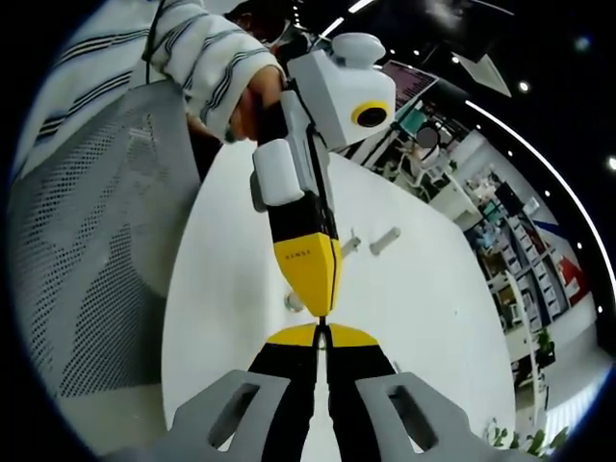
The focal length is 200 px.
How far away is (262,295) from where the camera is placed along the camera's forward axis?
216 mm

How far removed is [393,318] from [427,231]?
0.413 meters

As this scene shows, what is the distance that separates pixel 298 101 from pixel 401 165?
238.7 centimetres

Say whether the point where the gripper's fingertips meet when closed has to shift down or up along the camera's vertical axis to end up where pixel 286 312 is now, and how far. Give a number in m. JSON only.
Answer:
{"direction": "down", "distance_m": 0.026}

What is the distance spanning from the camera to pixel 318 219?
0.099 meters

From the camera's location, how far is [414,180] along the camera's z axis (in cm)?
213.3

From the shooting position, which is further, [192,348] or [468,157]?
[468,157]

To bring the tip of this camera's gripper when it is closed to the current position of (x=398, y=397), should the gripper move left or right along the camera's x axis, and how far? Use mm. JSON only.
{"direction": "right", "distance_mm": 22}

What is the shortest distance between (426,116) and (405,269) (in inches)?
70.64

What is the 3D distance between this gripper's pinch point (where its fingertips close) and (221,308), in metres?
0.118

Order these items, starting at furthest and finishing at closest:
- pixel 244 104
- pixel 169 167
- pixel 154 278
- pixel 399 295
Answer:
pixel 399 295, pixel 169 167, pixel 154 278, pixel 244 104

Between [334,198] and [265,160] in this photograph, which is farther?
[334,198]

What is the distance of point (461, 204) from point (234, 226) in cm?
361.6

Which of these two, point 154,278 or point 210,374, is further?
point 154,278

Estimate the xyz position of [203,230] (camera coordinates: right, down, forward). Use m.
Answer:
(-0.140, -0.006, 0.222)

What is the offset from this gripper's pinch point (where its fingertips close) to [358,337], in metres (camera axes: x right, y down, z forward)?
(0.016, -0.012, -0.036)

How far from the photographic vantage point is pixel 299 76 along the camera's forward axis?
0.097 meters

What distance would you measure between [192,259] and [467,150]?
6195 millimetres

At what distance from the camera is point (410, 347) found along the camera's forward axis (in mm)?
274

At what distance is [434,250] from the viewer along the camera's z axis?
1.792ft

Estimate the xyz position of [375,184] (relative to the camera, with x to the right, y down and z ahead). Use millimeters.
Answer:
(175, -154, 587)

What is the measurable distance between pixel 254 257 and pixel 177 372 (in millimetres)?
163

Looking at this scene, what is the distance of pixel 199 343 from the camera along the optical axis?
15.0 cm

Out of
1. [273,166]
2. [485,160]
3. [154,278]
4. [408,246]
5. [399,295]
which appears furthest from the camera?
[485,160]

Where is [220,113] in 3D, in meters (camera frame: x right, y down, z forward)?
(-0.075, -0.094, 0.124)

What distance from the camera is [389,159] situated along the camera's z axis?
2.245 meters

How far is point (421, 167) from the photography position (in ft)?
6.531
